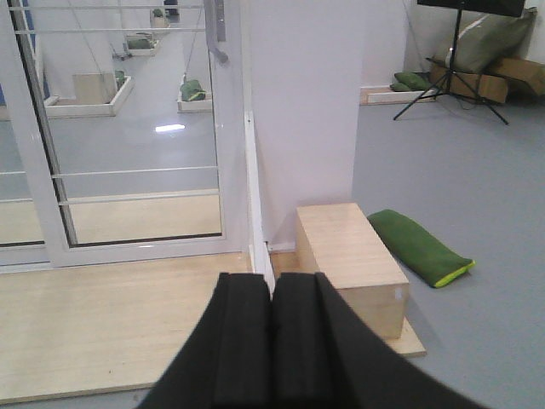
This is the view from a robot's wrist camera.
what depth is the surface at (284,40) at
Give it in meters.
The surface at (284,40) has a depth from the camera of 1.41 m.
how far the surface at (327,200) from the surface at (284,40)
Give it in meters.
The estimated distance from the surface at (284,40) to the surface at (327,200) is 0.63 m.
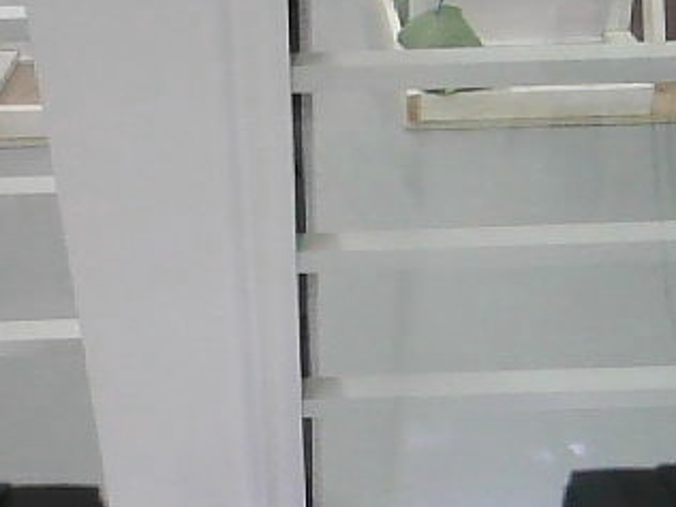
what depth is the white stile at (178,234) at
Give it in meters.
The white stile at (178,234) has a depth from the camera of 0.36 m.
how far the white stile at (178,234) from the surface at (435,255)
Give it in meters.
The estimated distance from the surface at (435,255) to the white stile at (178,234) is 0.09 m.
